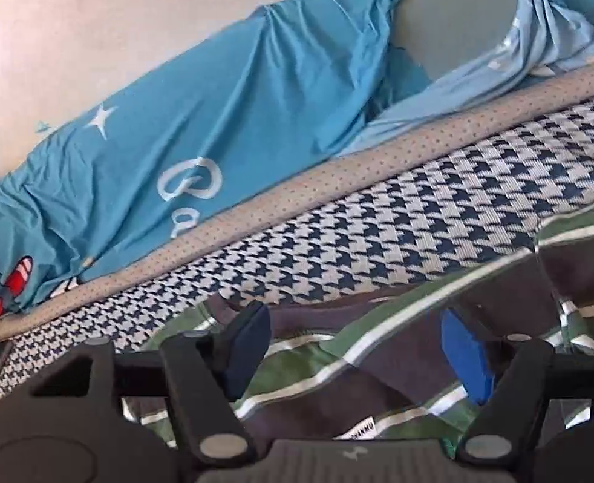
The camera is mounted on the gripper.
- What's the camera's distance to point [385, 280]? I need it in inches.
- 11.8 in
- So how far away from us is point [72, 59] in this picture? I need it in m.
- 0.467 m
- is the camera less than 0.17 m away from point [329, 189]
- no
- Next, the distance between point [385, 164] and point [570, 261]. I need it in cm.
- 20.1 cm
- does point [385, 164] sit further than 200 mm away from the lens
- yes
